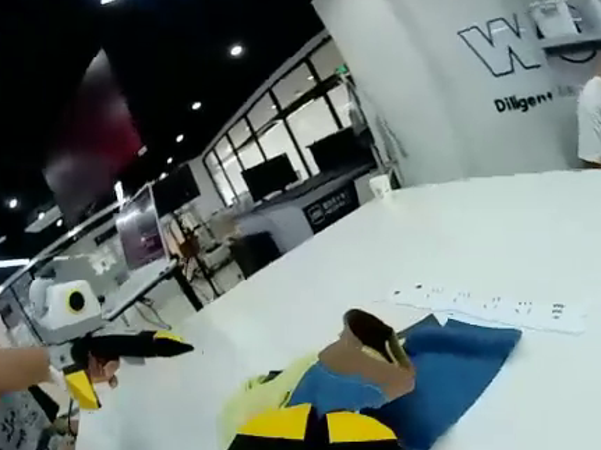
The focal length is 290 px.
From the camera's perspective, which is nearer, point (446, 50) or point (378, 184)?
point (378, 184)

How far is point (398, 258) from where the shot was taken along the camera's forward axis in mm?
504

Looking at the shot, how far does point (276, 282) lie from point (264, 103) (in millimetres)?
4193

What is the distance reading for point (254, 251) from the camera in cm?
279.9

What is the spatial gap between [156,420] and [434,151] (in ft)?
7.906

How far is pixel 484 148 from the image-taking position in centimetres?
182.9

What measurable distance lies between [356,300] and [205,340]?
1.114 feet

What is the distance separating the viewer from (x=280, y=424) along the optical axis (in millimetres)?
81

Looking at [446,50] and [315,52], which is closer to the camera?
[446,50]

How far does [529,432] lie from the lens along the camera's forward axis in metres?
0.117

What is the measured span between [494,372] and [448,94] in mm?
2218

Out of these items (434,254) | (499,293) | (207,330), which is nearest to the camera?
(499,293)

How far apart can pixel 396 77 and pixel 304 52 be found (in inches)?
72.79

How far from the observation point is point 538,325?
201mm

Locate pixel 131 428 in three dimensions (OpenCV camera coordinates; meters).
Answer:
(-0.290, 0.326, 0.341)

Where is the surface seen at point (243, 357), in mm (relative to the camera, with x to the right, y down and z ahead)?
(-93, 208, 426)

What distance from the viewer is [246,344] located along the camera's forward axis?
0.463 metres

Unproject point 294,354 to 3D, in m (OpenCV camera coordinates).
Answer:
(-0.008, 0.175, 0.369)

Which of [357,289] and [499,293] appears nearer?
[499,293]

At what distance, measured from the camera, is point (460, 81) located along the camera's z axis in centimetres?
173.3

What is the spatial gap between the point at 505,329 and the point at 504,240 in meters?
0.219

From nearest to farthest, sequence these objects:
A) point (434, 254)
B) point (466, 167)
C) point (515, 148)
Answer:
point (434, 254)
point (515, 148)
point (466, 167)

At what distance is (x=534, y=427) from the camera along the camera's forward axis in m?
0.117
